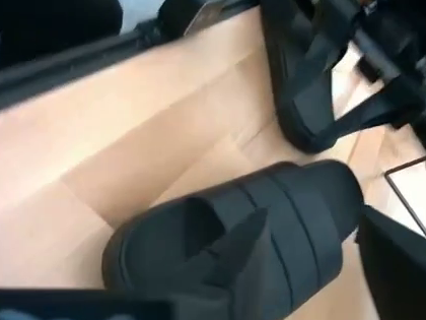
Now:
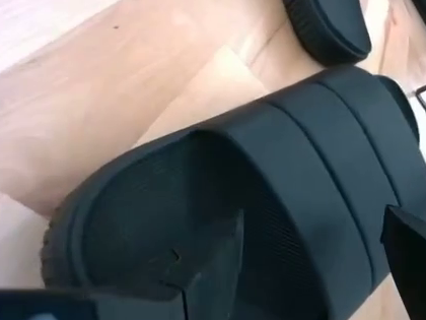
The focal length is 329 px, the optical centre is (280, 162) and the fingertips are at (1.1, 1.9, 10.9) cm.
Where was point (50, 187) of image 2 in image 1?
[116, 211]
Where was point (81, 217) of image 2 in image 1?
[126, 241]
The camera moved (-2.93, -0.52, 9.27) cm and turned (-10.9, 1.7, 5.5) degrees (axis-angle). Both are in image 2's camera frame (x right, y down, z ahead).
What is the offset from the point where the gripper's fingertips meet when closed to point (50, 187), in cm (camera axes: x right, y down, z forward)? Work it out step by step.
Match in image 1: (116, 211)
Lens distortion: small
With the camera's turn undone = (116, 211) rotated by (10.9, -1.7, -5.5) degrees = (109, 164)
Disparity in x = 109 - 50 = 59 px
Pixels from centre = 109 - 280 = -171 px
Depth = (focal length * move right - pixels from centre * move ahead) / disparity = (329 * (-2.93) - (-171) * 9.27) / 59 = (-963.97 - (-1585.17)) / 59 = 621.2 / 59 = 10.5 cm
Right of the camera = (x - centre x) * depth / focal length = (50 - 280) * 10.5 / 329 = -7.3 cm
Down from the camera = (y - centre y) * depth / focal length = (187 - 162) * 10.5 / 329 = 0.8 cm
From the fingertips = (right, down, depth) - fingertips = (-7.3, 0.8, 10.5) - (1.1, 1.9, 10.9) = (-8.4, -1.1, -0.4) cm
If I closed now, would that point be between the fingertips? no
